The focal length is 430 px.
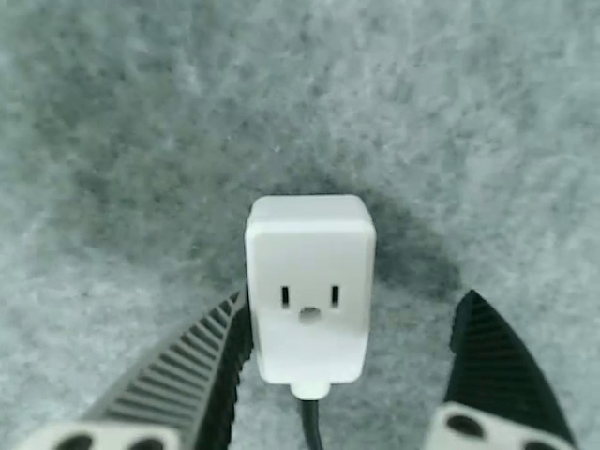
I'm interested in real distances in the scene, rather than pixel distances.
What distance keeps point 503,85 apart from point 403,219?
3.8 cm

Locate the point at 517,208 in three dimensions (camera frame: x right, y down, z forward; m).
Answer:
(0.057, -0.003, 0.108)

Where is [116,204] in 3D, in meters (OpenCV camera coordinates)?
(-0.043, -0.004, 0.106)

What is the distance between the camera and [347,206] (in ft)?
0.312

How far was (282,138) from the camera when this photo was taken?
10.1 centimetres

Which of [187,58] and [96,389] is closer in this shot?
[187,58]

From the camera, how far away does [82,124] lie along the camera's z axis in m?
0.099

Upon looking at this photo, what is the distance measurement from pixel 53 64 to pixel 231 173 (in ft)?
0.146

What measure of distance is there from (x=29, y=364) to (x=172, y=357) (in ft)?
0.210

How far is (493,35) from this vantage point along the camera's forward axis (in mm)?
92

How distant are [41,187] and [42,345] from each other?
0.159 ft

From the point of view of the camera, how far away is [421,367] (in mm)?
126

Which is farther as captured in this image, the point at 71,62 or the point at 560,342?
the point at 560,342

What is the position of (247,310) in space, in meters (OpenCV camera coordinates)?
(-0.011, 0.023, 0.110)

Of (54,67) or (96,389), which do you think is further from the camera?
(96,389)

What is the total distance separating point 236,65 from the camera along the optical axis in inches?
3.71

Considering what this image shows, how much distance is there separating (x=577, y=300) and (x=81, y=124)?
0.447ft

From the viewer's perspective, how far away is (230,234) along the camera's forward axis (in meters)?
0.110

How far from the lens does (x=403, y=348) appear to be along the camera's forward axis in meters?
0.124

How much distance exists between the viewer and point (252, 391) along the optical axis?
0.129 metres
